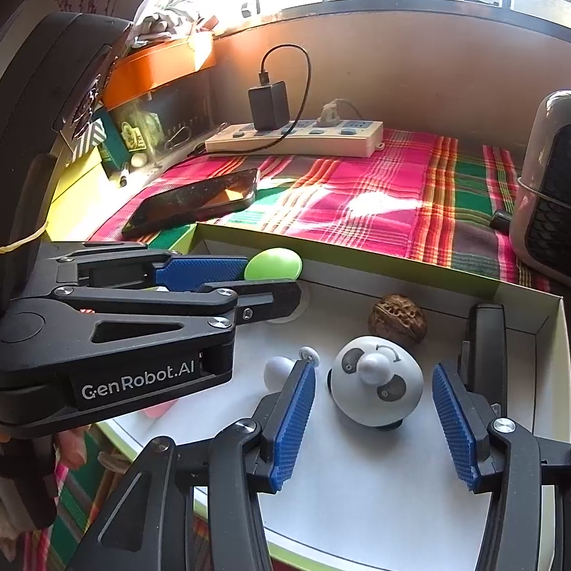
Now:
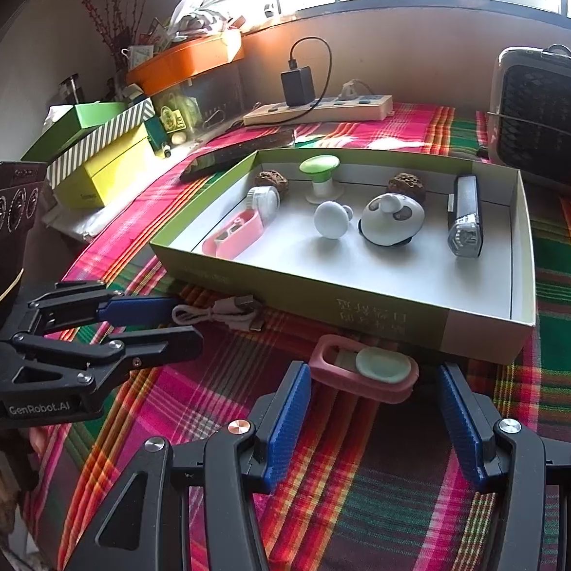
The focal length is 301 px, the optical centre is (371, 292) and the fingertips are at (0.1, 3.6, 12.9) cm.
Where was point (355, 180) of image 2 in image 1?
[326, 282]
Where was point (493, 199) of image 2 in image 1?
[517, 325]
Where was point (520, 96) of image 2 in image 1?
[570, 169]
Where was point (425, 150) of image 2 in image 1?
[424, 220]
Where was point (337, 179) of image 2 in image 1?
[301, 277]
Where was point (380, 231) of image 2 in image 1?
[358, 407]
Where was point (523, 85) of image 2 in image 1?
out of view
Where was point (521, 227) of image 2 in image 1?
[555, 390]
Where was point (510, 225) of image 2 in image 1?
[536, 369]
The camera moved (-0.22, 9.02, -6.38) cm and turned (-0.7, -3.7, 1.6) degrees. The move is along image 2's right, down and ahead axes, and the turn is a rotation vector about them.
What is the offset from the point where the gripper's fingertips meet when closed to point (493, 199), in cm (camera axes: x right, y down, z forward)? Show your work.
Same point in image 1: (517, 325)
Lens distortion: too large to triangulate
Depth ≈ 21.9 cm
Right of the camera ≈ 9.8 cm
Down from the camera ≈ -7.5 cm
From the fingertips = (right, down, depth) - fingertips = (9.8, -7.5, 21.9) - (0.1, 3.6, 12.9) = (9.7, -11.1, 9.0) cm
Between the fingers? no
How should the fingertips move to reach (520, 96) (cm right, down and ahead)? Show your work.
Same point in image 1: (570, 169)
Lens distortion: too large to triangulate
Depth ≈ 19.0 cm
Right of the camera ≈ 12.6 cm
Down from the camera ≈ -16.6 cm
From the fingertips = (right, down, depth) - fingertips = (12.6, -16.6, 19.0) - (0.1, 3.6, 12.9) = (12.5, -20.2, 6.1) cm
Between the fingers? no
